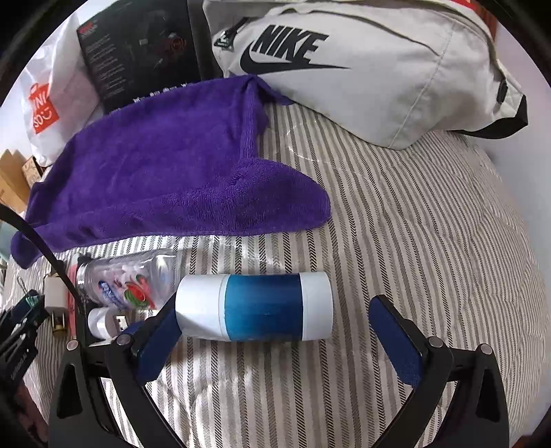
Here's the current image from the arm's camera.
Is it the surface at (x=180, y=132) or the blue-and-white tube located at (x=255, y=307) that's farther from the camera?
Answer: the surface at (x=180, y=132)
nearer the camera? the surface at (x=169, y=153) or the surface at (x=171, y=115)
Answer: the surface at (x=169, y=153)
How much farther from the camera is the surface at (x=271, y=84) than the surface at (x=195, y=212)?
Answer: 0.084 m
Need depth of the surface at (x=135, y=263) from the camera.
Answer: 0.099 m
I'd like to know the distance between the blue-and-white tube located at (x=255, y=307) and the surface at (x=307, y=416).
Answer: 0.075 m
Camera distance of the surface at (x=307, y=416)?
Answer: 0.087 m
